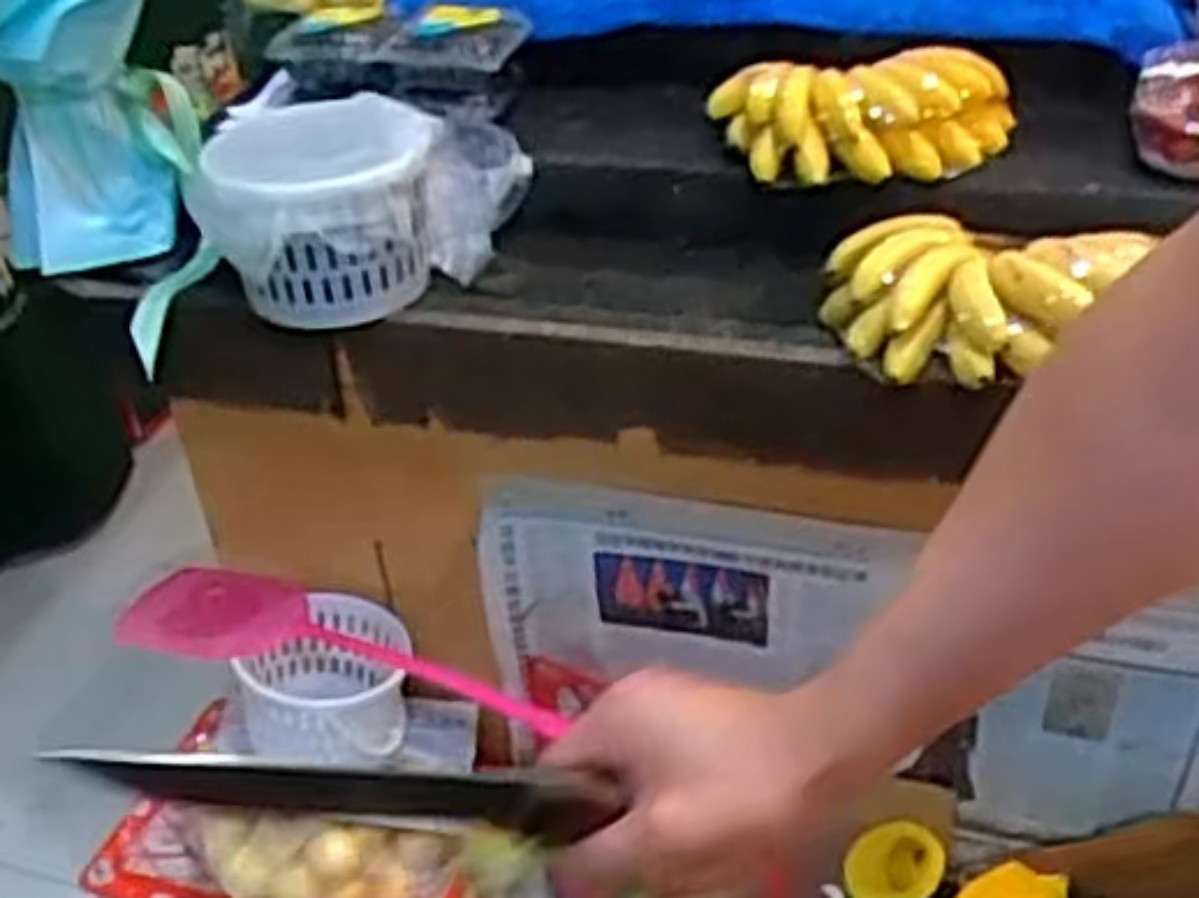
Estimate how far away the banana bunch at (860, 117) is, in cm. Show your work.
Edges: (719, 134), (1014, 105)
Actual size ≈ 22.0 cm
Apparent size = sqrt((1014 - 719)^2 + (134 - 105)^2) = 296 px
Focal length ≈ 1430 px
Depth = focal length * actual size / apparent size = 1430 * 22.0 / 296 = 106.3 cm
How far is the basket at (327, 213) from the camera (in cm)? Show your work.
Edges: (189, 212), (427, 212)
Actual size ≈ 18.7 cm
Apparent size = 427 - 189 = 238 px
Depth = focal length * actual size / apparent size = 1430 * 18.7 / 238 = 112.4 cm
